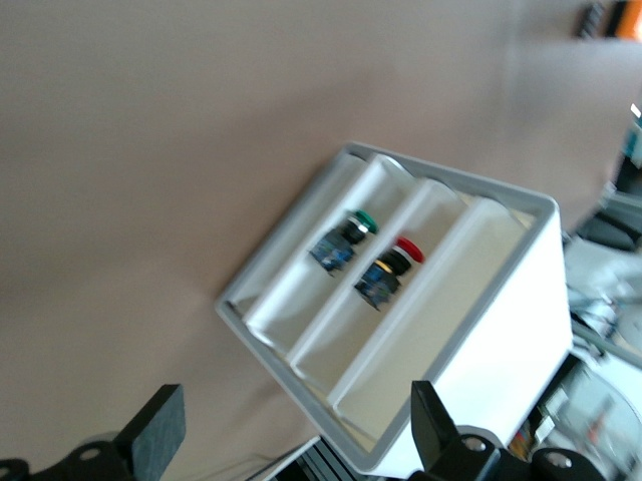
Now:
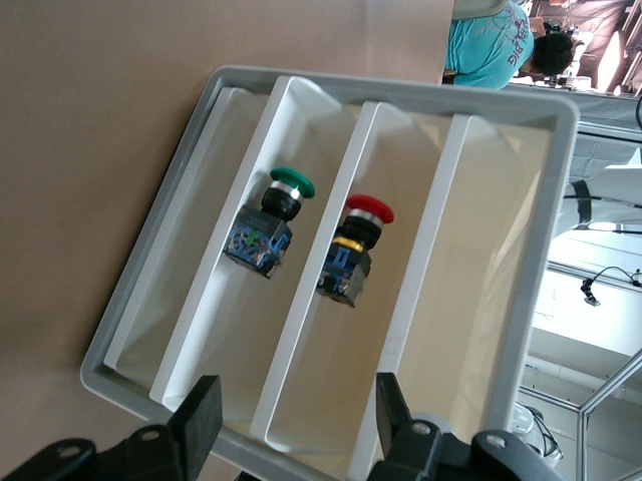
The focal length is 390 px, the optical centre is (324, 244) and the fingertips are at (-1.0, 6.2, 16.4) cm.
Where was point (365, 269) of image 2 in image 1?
[391, 286]
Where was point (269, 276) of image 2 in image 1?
[333, 275]
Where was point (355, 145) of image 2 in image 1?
[406, 207]
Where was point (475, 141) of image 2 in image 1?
[489, 217]
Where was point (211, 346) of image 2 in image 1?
[289, 309]
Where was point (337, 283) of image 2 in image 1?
[366, 287]
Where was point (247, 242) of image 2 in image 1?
[323, 249]
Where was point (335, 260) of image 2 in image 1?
[371, 273]
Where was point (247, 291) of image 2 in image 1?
[319, 282]
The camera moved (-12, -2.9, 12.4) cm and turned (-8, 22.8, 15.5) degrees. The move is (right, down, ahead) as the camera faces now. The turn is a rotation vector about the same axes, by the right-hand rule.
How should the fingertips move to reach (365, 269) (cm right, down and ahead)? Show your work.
Same point in image 1: (391, 286)
Lens distortion: small
Corrected for the turn = (391, 286) rotated by (8, -22.8, -15.5) degrees = (237, 233)
Shift in x = 237 - 365 = -128 px
Pixels from centre = 237 - 324 = -87 px
Depth = (focal length * move right - pixels from centre * move ahead) / shift = (390 * (-12) - (-87) * 12.4) / (-128) = (-4680 - (-1078.8)) / (-128) = -3601.2 / (-128) = 28.1 cm
Right of the camera = (x - centre x) * depth / focal length = (365 - 324) * 28.1 / 390 = 3.0 cm
Down from the camera = (y - centre y) * depth / focal length = (269 - 244) * 28.1 / 390 = 1.8 cm
Offset = (right, down, depth) - fingertips = (3.0, 1.8, 28.1) - (-1.0, 6.2, 16.4) = (4.0, -4.4, 11.7) cm
Is that point where the fingertips would close? no
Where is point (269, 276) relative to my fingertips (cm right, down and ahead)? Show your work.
Same point in image 1: (333, 275)
Lens distortion: small
Corrected for the turn = (333, 275) rotated by (8, -22.8, -15.5) degrees = (174, 239)
Shift in x = 174 - 269 = -95 px
Pixels from centre = 174 - 324 = -150 px
Depth = (focal length * move right - pixels from centre * move ahead) / shift = (390 * (-12) - (-150) * 12.4) / (-95) = (-4680 - (-1860)) / (-95) = -2820 / (-95) = 29.7 cm
Right of the camera = (x - centre x) * depth / focal length = (269 - 324) * 29.7 / 390 = -4.2 cm
Down from the camera = (y - centre y) * depth / focal length = (276 - 244) * 29.7 / 390 = 2.4 cm
Offset = (right, down, depth) - fingertips = (-4.2, 2.4, 29.7) - (-1.0, 6.2, 16.4) = (-3.2, -3.8, 13.3) cm
Is that point where the fingertips would close? no
